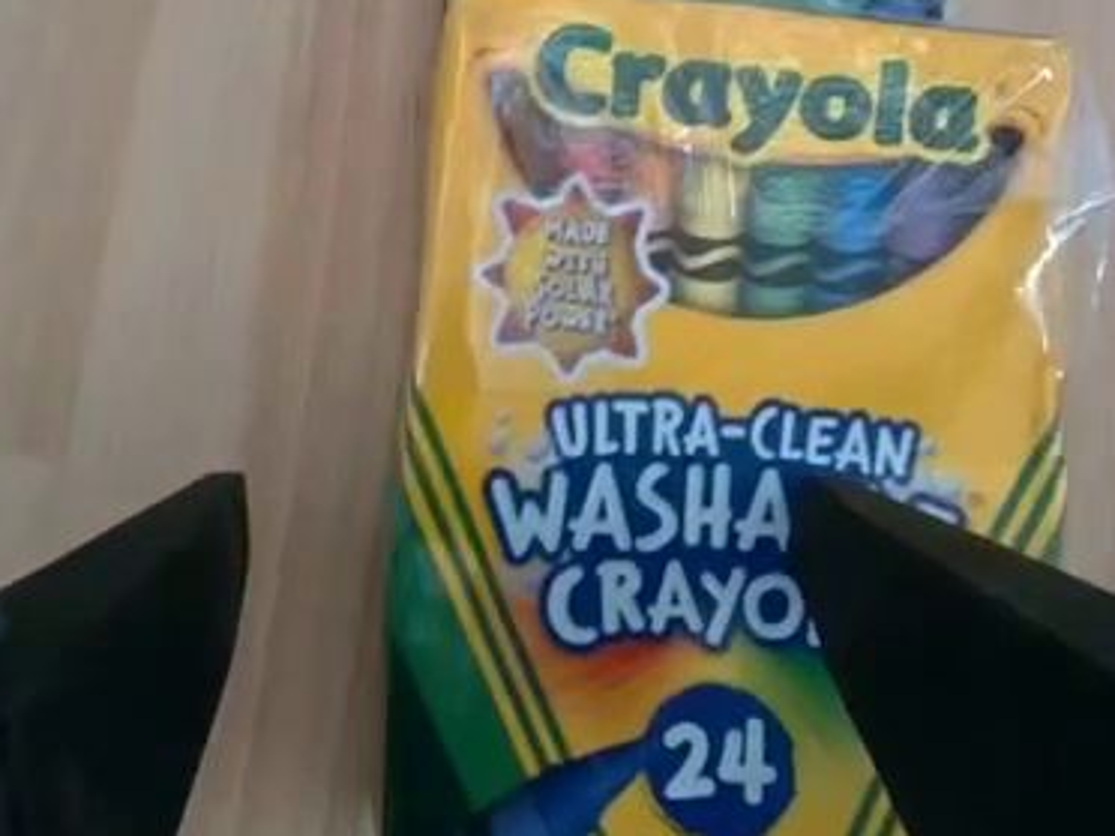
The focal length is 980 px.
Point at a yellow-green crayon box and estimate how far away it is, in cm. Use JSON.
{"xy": [747, 190], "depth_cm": 10.6}
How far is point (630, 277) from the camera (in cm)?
10.5
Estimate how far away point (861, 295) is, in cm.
10.6
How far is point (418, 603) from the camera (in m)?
0.103
